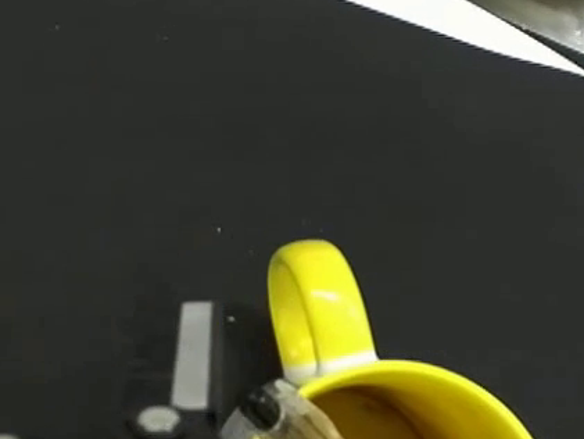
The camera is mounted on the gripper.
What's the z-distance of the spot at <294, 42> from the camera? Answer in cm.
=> 34.8
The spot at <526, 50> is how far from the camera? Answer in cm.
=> 36.0
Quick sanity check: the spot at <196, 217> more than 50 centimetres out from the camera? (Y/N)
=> N
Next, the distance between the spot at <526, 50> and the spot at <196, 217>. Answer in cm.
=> 13.8
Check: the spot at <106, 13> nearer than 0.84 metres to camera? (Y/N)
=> Y
